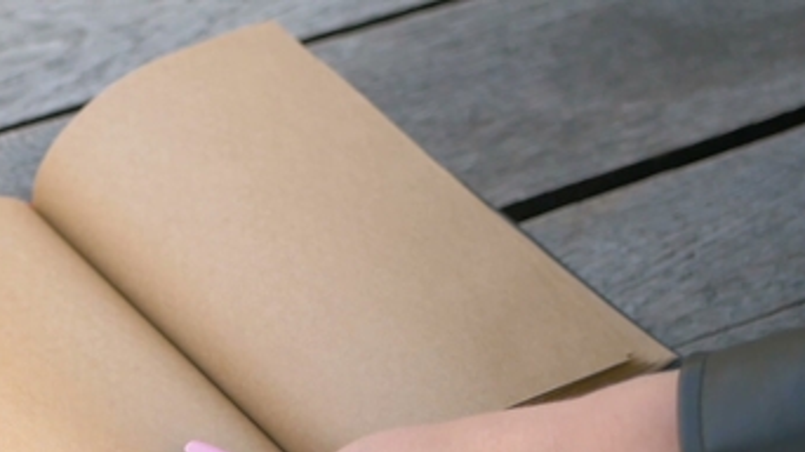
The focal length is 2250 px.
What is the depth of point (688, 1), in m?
0.845
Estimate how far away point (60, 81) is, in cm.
81.1
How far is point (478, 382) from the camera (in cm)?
65.5
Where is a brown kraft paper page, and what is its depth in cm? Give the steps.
Position in the image: (311, 248)
Edge pixels: (71, 125), (660, 356)
Apparent span = √((660 - 71)² + (356 - 125)²) = 633 px
Physical span ≈ 19.5 cm
Distance from the camera = focal length × physical span / apparent span = 2250 × 19.5 / 633 = 69.3 cm
